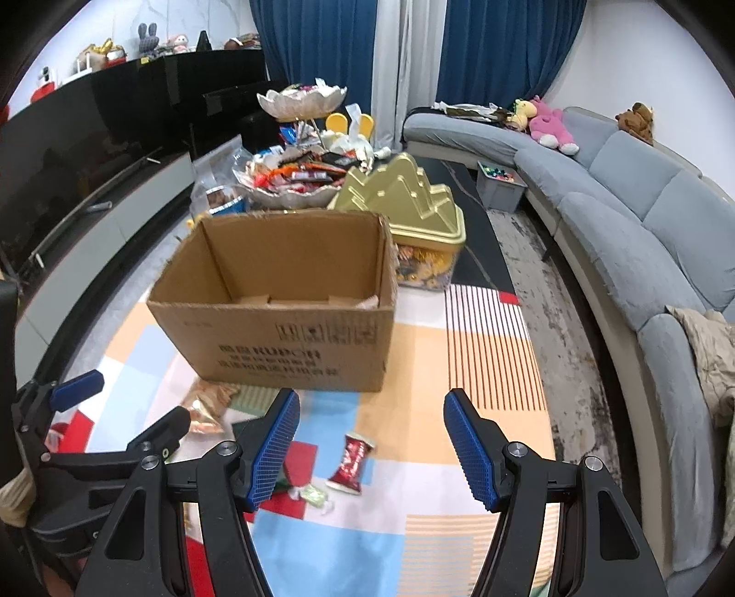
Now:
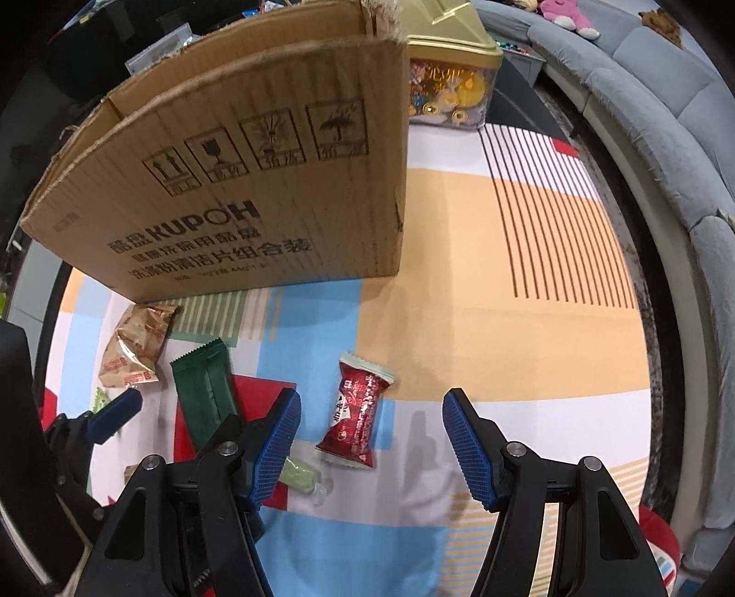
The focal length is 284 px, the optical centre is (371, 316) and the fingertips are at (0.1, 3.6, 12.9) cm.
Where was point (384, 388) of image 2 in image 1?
[369, 451]
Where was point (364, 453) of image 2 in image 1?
[357, 484]
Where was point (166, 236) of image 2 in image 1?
[263, 353]
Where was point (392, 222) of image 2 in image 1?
[381, 368]
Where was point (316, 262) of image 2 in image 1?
[338, 381]
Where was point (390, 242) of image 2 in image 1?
[378, 376]
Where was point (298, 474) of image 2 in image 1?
[315, 493]
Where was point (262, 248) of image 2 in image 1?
[312, 370]
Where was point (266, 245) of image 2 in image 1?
[316, 370]
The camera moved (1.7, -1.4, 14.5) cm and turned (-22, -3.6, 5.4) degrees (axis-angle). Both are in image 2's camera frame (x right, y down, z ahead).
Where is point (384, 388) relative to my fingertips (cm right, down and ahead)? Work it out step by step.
In image 1: (369, 451)
Lens distortion: too large to triangulate
Depth ≈ 15.5 cm
Right of the camera ≈ 0.7 cm
Down from the camera ≈ 4.1 cm
From the fingertips = (right, down, depth) - fingertips = (0.7, 4.1, 15.5) - (0.1, 3.6, 12.9) = (0.6, 0.5, 2.6) cm
Between the fingers? no
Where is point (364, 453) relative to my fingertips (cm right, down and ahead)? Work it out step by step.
In image 1: (357, 484)
Lens distortion: too large to triangulate
Depth ≈ 14.2 cm
Right of the camera ≈ -0.4 cm
Down from the camera ≈ 7.5 cm
From the fingertips = (right, down, depth) - fingertips = (-0.4, 7.5, 14.2) - (0.1, 3.6, 12.9) = (-0.5, 3.9, 1.3) cm
Between the fingers? no
